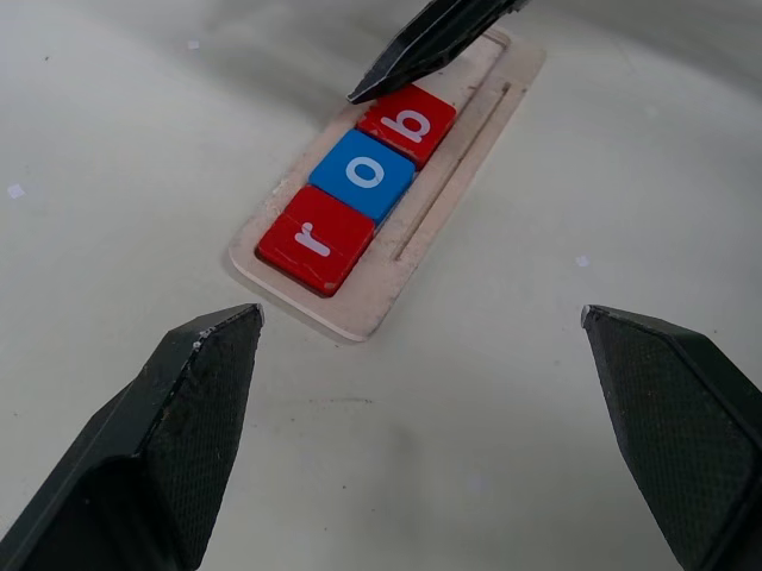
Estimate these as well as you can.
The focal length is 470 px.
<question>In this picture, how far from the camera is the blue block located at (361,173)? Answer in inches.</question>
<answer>Looks like 7.0 in.</answer>
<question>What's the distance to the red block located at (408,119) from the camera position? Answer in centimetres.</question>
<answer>The camera is 18.9 cm from the red block located at (408,119).</answer>
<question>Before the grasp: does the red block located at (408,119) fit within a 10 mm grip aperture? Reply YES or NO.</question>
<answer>NO</answer>
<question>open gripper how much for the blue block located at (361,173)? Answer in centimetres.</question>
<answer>Somewhere near 3.2 cm.</answer>
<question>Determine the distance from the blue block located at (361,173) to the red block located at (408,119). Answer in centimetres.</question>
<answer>I get 3.3 cm.</answer>
